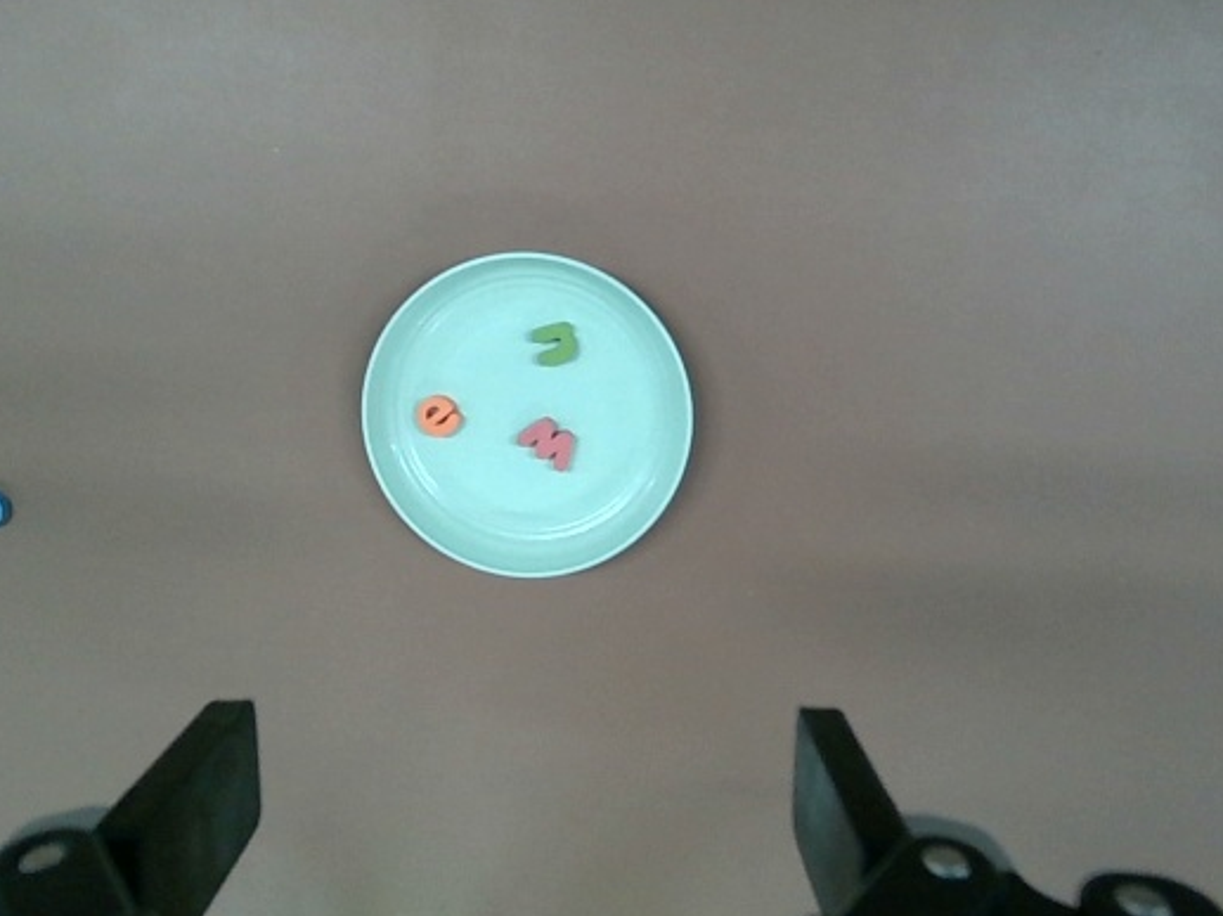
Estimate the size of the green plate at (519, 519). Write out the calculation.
Actual size: about 20.0 cm
Edge pixels: (410, 297), (644, 531)
Size in pixels = sqrt((644 - 410)^2 + (531 - 297)^2) = 331 px
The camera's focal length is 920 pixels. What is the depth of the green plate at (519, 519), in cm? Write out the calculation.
Depth = focal length * actual size / size in pixels = 920 * 20.0 / 331 = 55.6 cm
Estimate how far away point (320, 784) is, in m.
0.632
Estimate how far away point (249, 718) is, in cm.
15.5
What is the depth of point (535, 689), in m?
0.608
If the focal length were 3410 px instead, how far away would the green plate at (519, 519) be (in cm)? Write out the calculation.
Depth = focal length * actual size / size in pixels = 3410 * 20.0 / 331 = 206.0 cm
